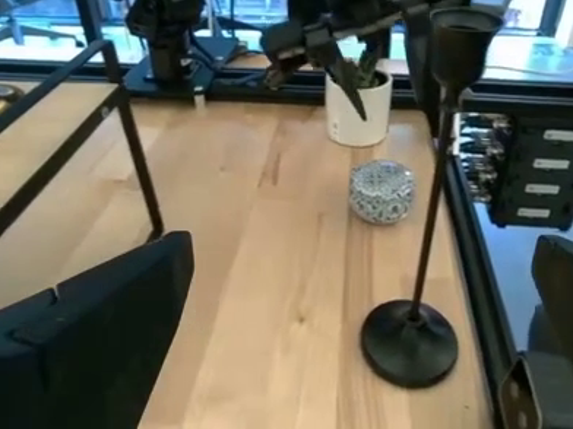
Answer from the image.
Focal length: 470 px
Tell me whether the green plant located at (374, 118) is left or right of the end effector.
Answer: right
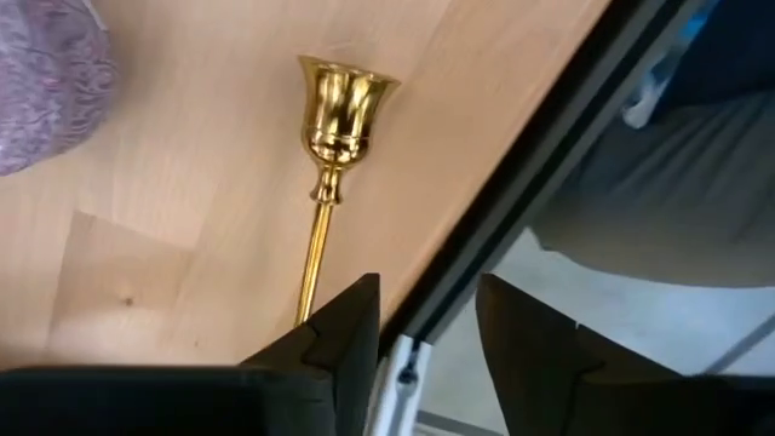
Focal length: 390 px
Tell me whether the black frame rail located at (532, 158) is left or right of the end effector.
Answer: right
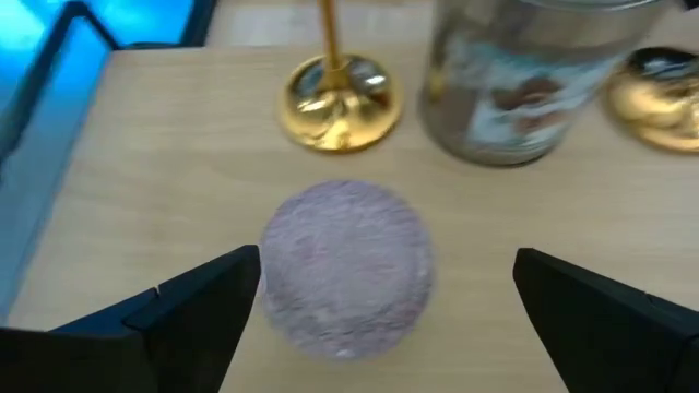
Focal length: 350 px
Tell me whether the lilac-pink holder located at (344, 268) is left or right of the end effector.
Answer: left
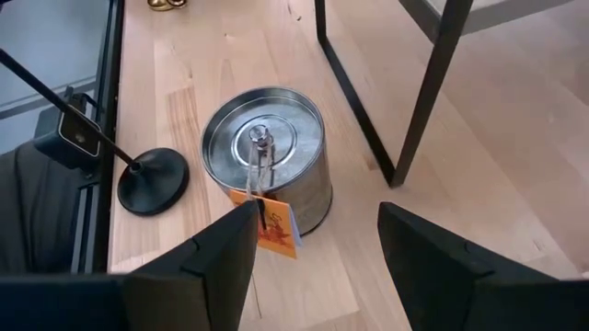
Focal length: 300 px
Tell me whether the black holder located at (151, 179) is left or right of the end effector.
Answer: left
